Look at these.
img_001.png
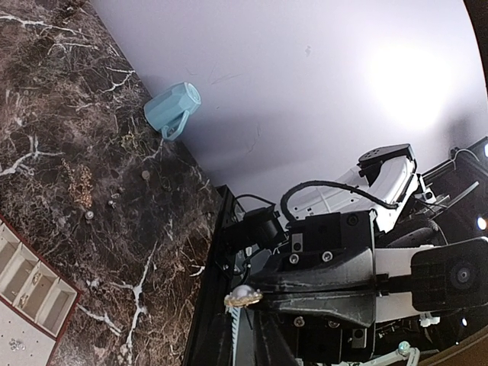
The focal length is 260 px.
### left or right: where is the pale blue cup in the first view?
left

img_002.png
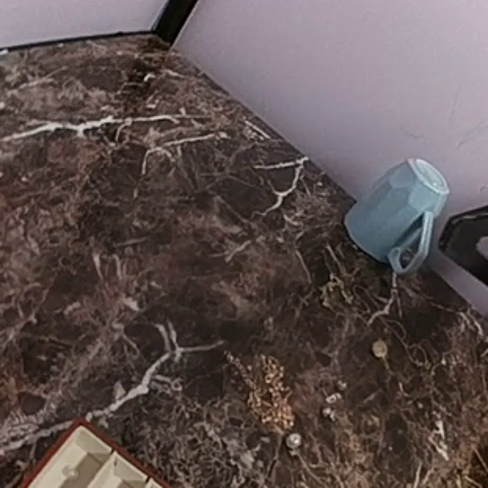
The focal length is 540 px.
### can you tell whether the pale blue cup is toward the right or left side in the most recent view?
right

